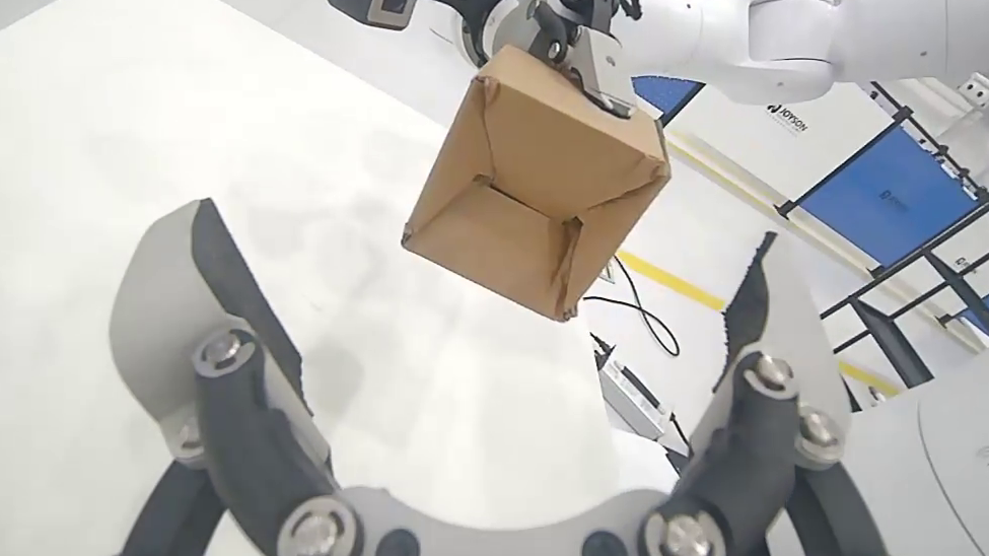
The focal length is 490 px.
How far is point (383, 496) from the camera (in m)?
0.063
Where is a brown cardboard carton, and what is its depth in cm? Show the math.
Position in the image: (537, 176)
Edge pixels: (444, 140), (629, 232)
Apparent size = √((629 − 444)² + (232 − 140)²) = 207 px
True size ≈ 7.7 cm
Distance from the camera = focal length × true size / apparent size = 490 × 7.7 / 207 = 18.2 cm
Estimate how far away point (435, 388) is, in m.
0.383
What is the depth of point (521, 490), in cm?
36.5
